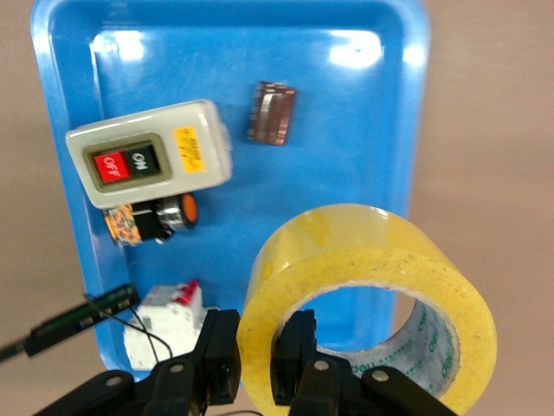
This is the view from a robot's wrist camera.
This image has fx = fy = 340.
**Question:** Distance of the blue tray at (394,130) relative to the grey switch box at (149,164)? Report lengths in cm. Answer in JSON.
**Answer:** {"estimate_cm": 17.4}

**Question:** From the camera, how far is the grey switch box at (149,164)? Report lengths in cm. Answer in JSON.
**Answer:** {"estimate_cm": 22.3}

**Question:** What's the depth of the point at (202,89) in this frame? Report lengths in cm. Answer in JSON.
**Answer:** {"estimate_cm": 25.7}

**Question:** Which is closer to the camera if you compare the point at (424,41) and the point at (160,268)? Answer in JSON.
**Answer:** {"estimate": "point at (424,41)"}

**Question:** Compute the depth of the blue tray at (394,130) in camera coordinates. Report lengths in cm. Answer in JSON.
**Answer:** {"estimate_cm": 24.4}

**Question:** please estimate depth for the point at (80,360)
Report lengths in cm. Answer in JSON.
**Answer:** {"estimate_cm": 34.9}

